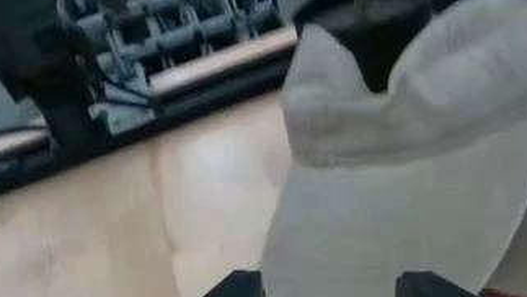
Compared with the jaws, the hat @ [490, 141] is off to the right.
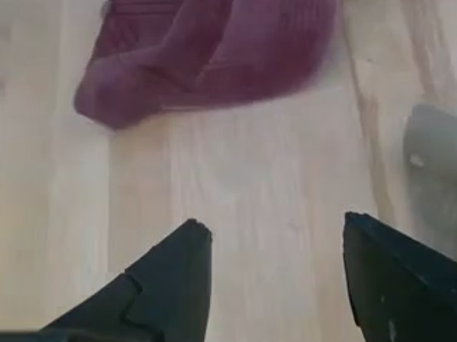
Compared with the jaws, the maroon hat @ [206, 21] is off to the left.
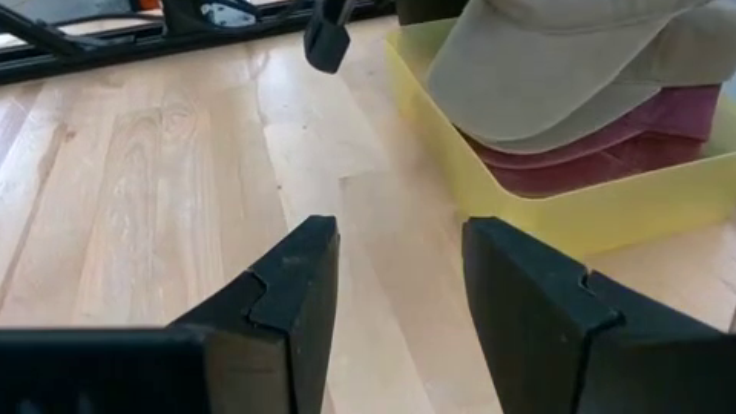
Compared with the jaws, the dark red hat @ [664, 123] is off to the right.
